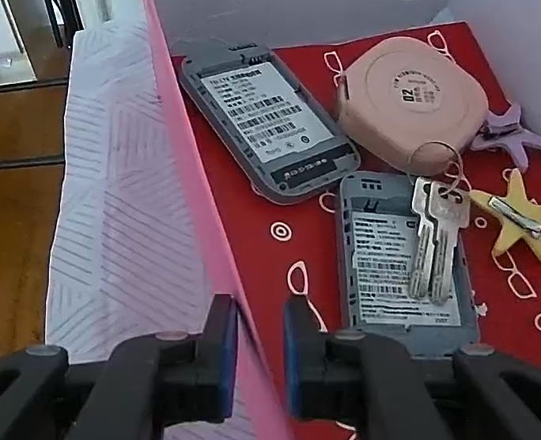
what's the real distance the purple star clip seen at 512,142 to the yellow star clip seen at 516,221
5.6cm
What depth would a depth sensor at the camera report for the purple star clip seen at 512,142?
30.7cm
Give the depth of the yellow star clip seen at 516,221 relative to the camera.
27.4cm
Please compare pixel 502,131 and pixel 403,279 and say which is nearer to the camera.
pixel 403,279
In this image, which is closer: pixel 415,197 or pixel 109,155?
pixel 415,197
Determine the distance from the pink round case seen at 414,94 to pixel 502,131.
6.0cm
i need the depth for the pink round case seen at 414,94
29.5cm
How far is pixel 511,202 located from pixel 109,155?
21.7cm
